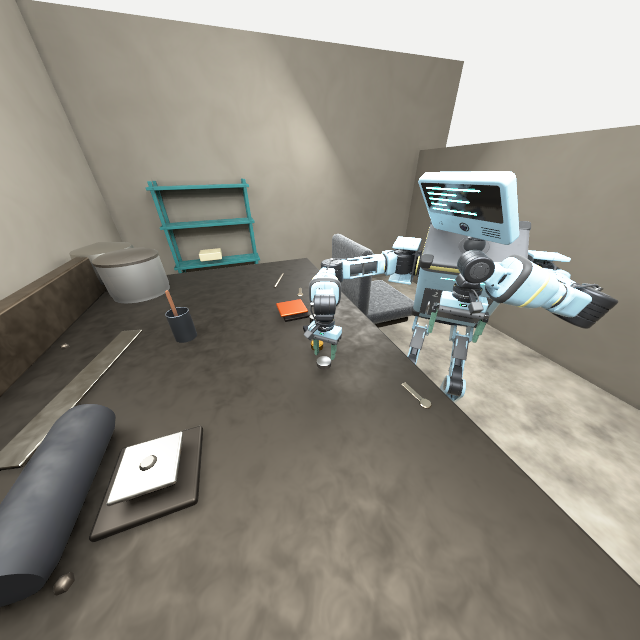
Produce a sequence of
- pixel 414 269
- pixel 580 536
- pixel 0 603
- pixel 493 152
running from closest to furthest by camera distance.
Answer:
1. pixel 0 603
2. pixel 580 536
3. pixel 414 269
4. pixel 493 152

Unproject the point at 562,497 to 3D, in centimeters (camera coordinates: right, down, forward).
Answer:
(120.9, 88.5, 118.7)

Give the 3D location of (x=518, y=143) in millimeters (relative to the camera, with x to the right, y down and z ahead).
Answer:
(1634, -1453, 1960)

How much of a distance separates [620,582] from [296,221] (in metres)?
3.05

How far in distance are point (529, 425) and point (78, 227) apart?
3407 mm

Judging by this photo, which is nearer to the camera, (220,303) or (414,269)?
(414,269)

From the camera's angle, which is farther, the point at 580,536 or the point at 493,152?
the point at 493,152

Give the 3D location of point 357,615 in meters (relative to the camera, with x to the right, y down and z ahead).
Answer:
(0.062, 0.492, 0.397)

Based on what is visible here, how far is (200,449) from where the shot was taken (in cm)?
62.4

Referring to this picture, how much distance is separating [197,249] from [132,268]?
148.9cm

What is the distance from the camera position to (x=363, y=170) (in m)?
2.83

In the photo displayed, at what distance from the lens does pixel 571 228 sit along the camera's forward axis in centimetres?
175.2

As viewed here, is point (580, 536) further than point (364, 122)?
No

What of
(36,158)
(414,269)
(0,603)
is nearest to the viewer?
(0,603)

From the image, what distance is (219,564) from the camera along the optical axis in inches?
17.75

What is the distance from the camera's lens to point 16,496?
444mm

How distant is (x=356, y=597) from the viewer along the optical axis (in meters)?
0.41

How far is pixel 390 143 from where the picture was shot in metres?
2.78

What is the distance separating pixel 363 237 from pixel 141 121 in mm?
2510

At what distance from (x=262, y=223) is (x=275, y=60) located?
137.6 centimetres

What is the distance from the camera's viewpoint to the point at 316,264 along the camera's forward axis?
322.1 cm

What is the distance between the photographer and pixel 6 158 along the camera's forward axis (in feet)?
4.17

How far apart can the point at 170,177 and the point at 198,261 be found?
804mm
